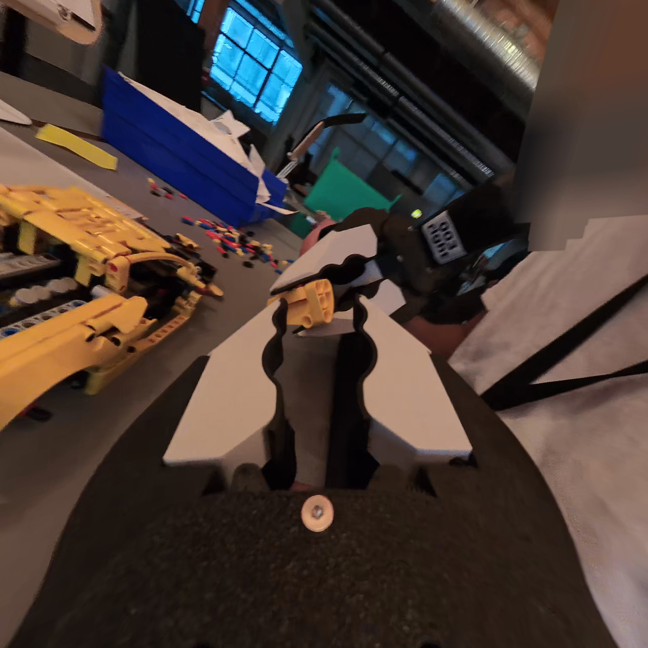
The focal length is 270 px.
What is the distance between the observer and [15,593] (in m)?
0.093

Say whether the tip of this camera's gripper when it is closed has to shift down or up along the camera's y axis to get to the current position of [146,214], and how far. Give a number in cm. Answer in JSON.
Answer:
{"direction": "up", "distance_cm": 12.8}

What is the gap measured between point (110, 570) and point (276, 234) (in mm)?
656

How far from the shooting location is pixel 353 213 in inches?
7.99

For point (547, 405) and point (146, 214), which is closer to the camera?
point (547, 405)

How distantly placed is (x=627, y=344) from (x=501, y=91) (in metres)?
4.067

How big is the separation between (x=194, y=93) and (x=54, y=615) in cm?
179.5

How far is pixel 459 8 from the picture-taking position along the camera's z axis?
2.490 metres

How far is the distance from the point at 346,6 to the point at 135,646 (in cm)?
605.7

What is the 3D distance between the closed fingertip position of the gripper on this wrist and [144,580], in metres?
0.126

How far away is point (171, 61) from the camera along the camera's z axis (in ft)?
3.651

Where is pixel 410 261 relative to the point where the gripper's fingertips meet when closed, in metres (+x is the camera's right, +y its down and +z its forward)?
(0.073, -0.038, 0.075)

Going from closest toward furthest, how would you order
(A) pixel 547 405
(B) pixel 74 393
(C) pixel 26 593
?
1. (C) pixel 26 593
2. (B) pixel 74 393
3. (A) pixel 547 405

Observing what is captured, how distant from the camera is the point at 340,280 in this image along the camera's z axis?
0.221 m

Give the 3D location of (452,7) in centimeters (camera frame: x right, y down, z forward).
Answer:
(118.1, -290.3, 249.4)

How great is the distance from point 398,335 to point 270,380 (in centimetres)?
5.1

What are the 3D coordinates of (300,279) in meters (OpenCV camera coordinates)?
(-0.014, -0.026, 0.159)

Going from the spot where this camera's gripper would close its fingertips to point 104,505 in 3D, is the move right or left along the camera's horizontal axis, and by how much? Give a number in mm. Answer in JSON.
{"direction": "left", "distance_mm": 44}

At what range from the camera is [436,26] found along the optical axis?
2696 mm

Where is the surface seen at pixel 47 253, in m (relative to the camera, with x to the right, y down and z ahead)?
(-0.158, -0.040, 0.155)

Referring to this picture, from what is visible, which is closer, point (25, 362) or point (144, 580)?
point (144, 580)

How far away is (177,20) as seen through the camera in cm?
108.1

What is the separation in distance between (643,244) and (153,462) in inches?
13.71

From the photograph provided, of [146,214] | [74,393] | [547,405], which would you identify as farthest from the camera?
[146,214]

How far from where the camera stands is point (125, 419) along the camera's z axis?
154 millimetres

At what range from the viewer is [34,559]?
10.1 cm
